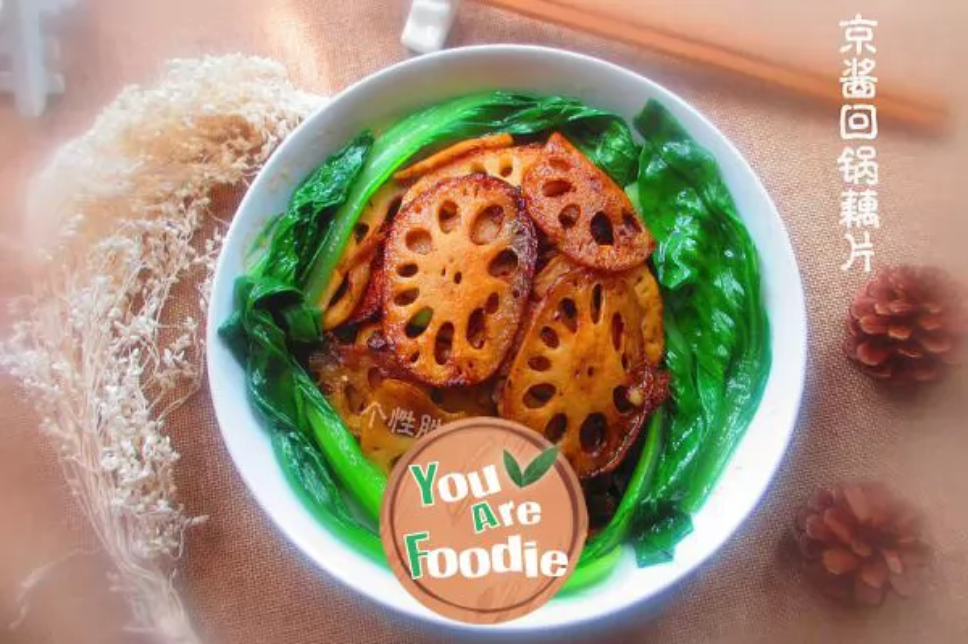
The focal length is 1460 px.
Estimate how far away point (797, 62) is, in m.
0.523
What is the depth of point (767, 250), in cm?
50.7
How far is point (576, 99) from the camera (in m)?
0.523
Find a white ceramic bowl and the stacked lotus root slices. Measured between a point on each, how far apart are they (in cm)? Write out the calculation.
White ceramic bowl: pixel (542, 79), depth ≈ 52.1 cm
Stacked lotus root slices: pixel (497, 305), depth ≈ 48.0 cm
Offset across the image ≈ 8.2 cm
Depth offset = 52.1 − 48.0 = 4.1 cm
Total distance = √(offset across the image² + depth offset²) = √(8.2² + 4.1²) = 9.2 cm
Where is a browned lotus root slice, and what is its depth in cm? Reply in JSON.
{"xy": [457, 280], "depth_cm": 48.2}
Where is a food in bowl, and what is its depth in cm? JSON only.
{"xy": [512, 310], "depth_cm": 47.9}
